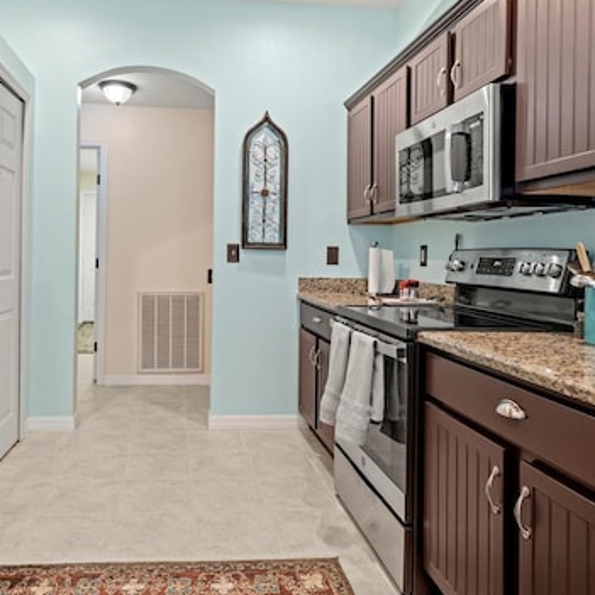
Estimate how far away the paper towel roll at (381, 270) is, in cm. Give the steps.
Endpoints: (382, 248), (381, 294)
Physical size: about 28.6 cm
Size in pixels = sqrt((382 - 381)^2 + (294 - 248)^2) = 46 px
Focal length: about 570 px
Depth = focal length * physical size / size in pixels = 570 * 28.6 / 46 = 354.4 cm
